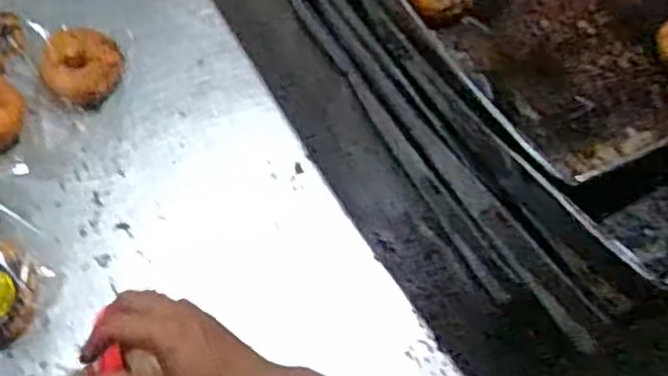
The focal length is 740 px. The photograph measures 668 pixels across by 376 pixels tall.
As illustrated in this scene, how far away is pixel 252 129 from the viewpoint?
0.83 m

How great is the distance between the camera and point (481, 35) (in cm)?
75.3

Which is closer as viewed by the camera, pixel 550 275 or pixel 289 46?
pixel 550 275

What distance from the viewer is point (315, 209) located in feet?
2.62

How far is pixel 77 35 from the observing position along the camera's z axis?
790 mm

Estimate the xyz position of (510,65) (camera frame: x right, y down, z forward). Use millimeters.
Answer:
(162, -115, 747)

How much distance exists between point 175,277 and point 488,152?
0.33m

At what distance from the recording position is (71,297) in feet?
2.24

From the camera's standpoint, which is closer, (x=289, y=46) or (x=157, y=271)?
(x=157, y=271)

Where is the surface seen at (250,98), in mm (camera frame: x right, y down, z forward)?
(-98, -102, 846)

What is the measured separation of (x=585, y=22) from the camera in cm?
79.4

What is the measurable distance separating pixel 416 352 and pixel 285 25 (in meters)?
0.43

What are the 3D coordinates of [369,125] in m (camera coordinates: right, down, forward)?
(0.036, -0.070, 0.857)

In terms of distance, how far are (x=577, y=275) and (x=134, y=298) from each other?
14.53 inches

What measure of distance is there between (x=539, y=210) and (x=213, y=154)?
345mm

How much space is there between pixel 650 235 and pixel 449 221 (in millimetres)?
181

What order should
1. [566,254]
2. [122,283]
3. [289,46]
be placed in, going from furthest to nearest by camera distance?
[289,46]
[122,283]
[566,254]

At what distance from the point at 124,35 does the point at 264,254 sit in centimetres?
31.1

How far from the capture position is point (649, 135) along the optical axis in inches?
29.22

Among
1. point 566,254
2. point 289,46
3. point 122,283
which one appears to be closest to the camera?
point 566,254

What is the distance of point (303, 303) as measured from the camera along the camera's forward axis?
76.8 centimetres

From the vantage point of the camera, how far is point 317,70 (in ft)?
2.95

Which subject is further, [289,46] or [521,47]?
[289,46]
